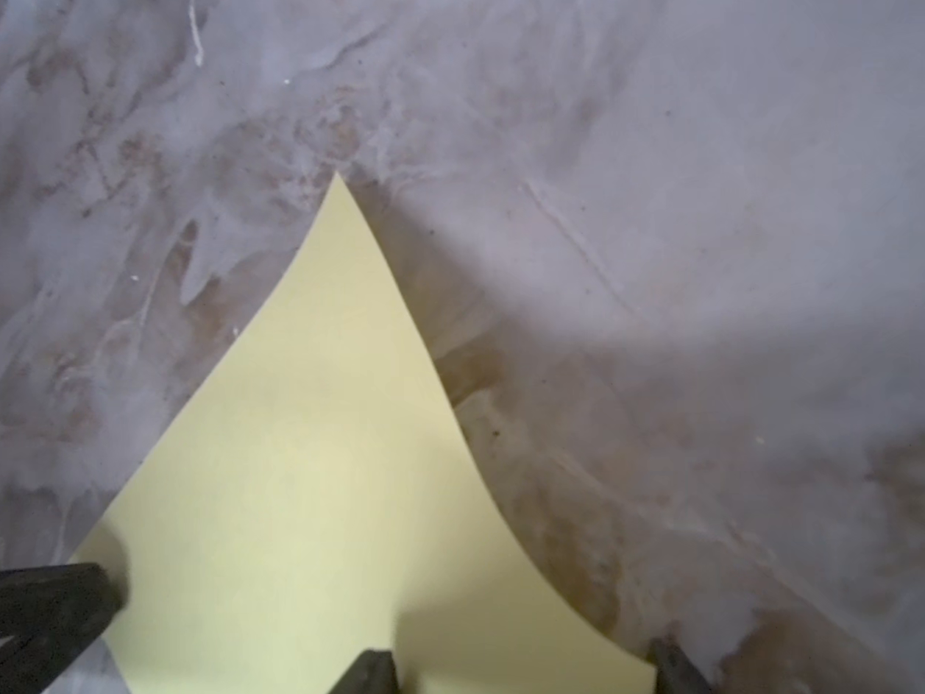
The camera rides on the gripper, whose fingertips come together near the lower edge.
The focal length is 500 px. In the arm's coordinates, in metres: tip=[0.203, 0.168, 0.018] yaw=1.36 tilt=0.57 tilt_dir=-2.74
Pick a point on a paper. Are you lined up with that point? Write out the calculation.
Paper: at (308, 528)
Going straight down, the gripper lands at: (536, 657)
Gap right in the picture ≈ -0.059 m
Gap up in the picture ≈ 0.019 m
Picture right, in the arm's axes = (cos(yaw), sin(yaw)) = (cos(1.36), sin(1.36)) = (0.209, 0.978)
Picture up, in the arm's axes = (-sin(yaw), cos(yaw)) = (-0.978, 0.209)
Move = gap right * picture right + gap up * picture up = -0.059 * (0.209, 0.978) + 0.019 * (-0.978, 0.209) = (-0.031, -0.054) m
New position = tip + move = (0.203, 0.168) + (-0.031, -0.054) = (0.172, 0.114) m
Distance to move = sqrt((-0.031)^2 + (-0.054)^2) = 0.062 m
Lined up (within 0.02 m)? 0.062 >= 0.02, so no
